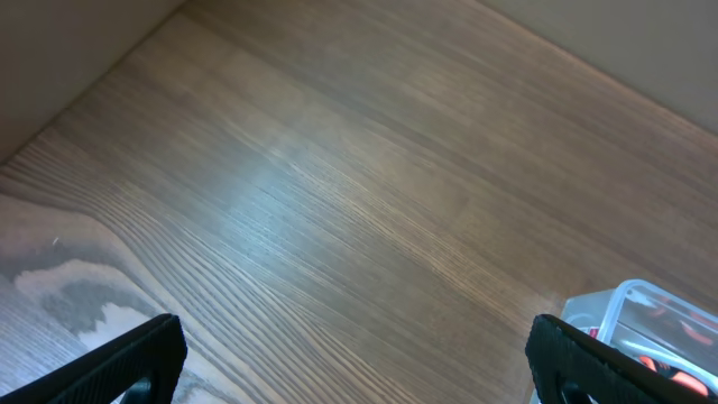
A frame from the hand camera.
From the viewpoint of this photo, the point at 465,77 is 495 millimetres away.
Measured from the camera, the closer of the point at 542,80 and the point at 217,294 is the point at 217,294.
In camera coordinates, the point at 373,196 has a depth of 433 millimetres.
